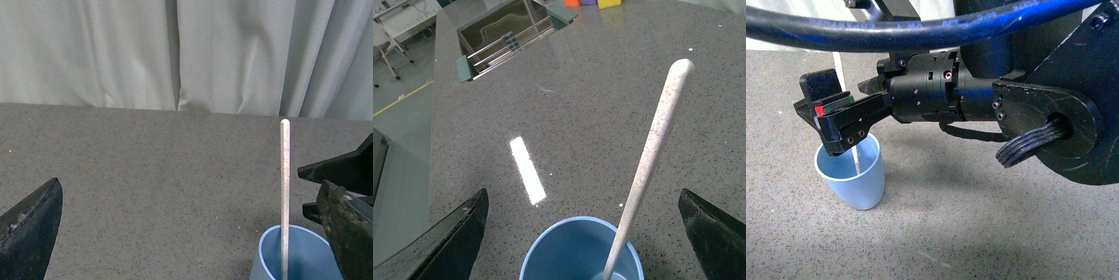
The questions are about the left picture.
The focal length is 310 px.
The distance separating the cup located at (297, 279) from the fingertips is thirty centimetres.
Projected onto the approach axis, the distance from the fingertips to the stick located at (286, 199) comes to thirteen centimetres.
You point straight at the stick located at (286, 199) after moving eleven centimetres to the right and thirteen centimetres down.
